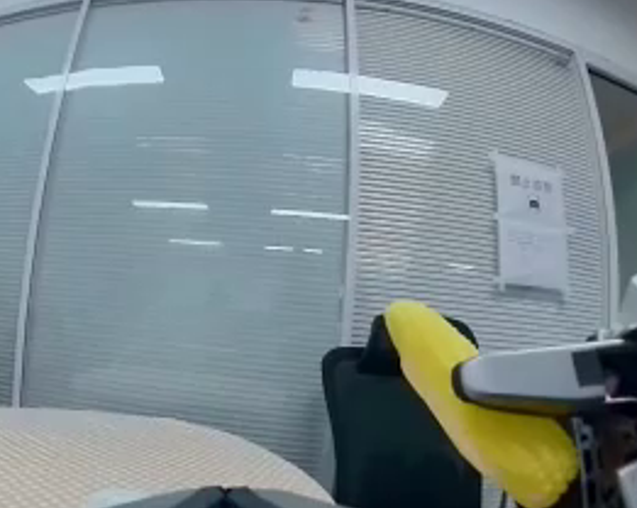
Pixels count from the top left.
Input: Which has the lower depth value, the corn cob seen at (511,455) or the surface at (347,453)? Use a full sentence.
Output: The corn cob seen at (511,455) and the surface at (347,453) differ in depth, and the closer of them is the corn cob seen at (511,455).
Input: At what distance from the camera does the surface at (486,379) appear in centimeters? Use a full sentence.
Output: Relative to the camera, the surface at (486,379) sits at a depth of 18.2 cm.
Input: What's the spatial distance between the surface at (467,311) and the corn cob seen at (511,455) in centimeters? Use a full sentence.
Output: The real-world distance between the surface at (467,311) and the corn cob seen at (511,455) is approximately 114.1 cm.
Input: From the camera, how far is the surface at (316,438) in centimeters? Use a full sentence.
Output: In camera coordinates, the surface at (316,438) has a depth of 107.1 cm.
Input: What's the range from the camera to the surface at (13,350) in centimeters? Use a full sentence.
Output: The surface at (13,350) sits 93.1 cm from the camera.
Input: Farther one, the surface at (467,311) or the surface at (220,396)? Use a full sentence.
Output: Out of the surface at (467,311) and the surface at (220,396), the one further from the camera is the surface at (467,311).
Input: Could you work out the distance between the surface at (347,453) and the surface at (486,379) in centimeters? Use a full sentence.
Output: The estimated distance from the surface at (486,379) to the surface at (347,453) is 86.1 cm.
